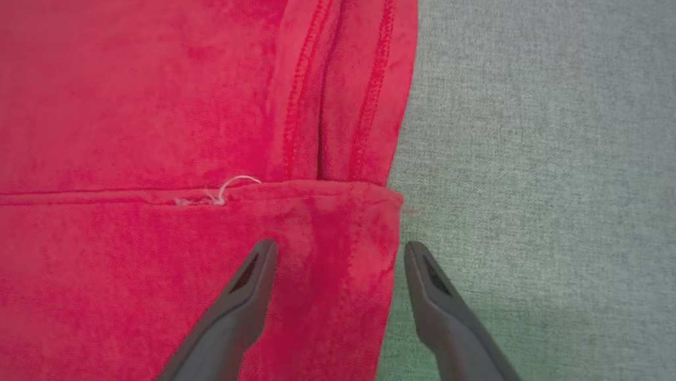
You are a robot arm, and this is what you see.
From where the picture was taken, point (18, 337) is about 11 cm away.
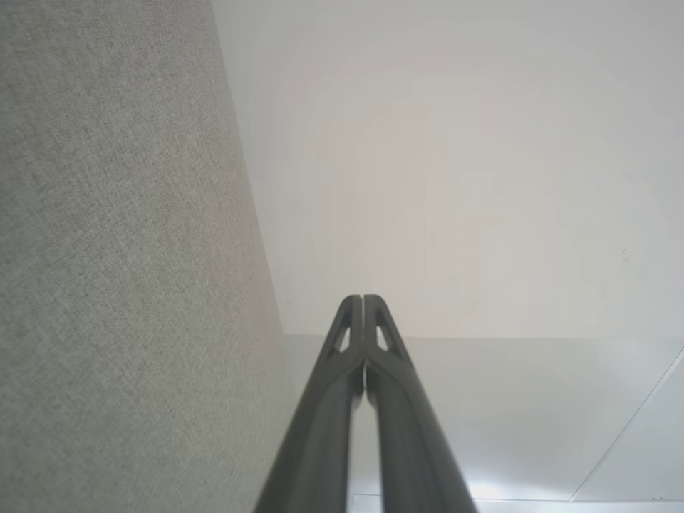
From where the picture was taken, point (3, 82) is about 13 cm away.
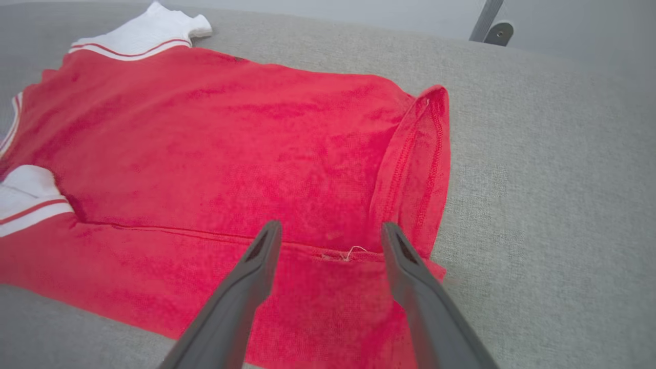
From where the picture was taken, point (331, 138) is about 21 cm away.
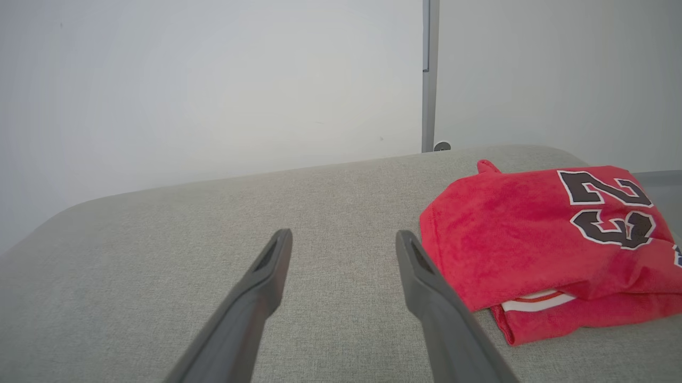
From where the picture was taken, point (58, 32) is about 55 cm away.
